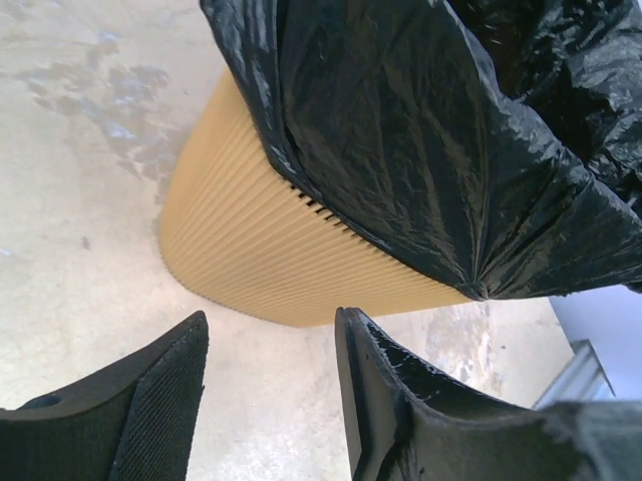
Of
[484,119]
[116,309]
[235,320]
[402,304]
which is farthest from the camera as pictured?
[235,320]

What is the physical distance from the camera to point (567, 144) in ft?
0.951

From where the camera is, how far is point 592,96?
278mm

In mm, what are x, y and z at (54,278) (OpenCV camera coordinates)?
(-196, 28, 306)

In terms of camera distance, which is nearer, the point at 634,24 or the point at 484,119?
the point at 484,119

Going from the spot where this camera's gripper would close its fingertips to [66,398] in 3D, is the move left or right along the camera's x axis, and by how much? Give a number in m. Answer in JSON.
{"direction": "left", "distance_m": 0.030}

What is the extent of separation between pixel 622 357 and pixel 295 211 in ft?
2.383

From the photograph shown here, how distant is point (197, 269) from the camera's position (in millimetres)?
322

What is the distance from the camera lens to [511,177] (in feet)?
0.507

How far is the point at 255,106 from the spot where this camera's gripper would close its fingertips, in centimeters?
8.6

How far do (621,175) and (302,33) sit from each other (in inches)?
8.61

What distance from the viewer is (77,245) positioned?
323mm

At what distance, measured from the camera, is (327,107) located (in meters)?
0.165

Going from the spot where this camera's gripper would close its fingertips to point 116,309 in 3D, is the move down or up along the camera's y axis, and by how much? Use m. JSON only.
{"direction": "down", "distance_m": 0.027}

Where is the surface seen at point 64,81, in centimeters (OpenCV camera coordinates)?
(-22.1, -13.7, 35.8)

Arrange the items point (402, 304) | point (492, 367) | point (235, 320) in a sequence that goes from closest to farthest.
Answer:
point (402, 304) < point (235, 320) < point (492, 367)

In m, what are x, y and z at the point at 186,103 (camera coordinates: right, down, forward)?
(-0.135, -0.137, 0.424)

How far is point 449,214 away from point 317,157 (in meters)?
0.060

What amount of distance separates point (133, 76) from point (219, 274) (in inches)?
8.86

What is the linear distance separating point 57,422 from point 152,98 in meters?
0.407

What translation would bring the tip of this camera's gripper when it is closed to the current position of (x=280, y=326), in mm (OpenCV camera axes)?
(-24, 56, 260)

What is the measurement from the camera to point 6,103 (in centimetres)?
32.5

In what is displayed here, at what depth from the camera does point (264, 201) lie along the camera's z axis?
0.720 feet

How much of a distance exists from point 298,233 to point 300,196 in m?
0.030

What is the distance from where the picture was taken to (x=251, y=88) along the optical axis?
6.80 inches

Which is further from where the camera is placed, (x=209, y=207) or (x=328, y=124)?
(x=209, y=207)

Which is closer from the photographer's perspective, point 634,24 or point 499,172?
point 499,172
